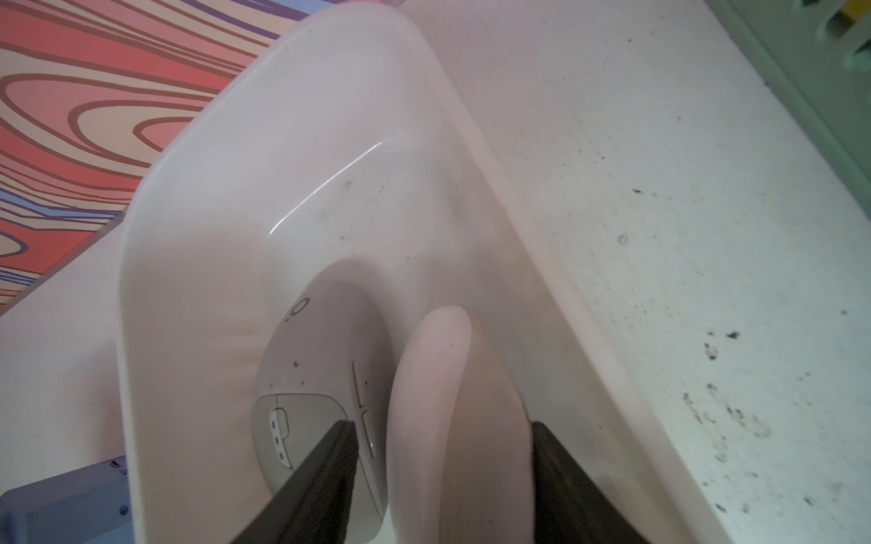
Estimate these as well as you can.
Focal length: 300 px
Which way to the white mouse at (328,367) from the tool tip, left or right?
left
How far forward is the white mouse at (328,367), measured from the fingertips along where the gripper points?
about 0.024 metres
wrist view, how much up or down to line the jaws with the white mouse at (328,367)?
0.005 metres up
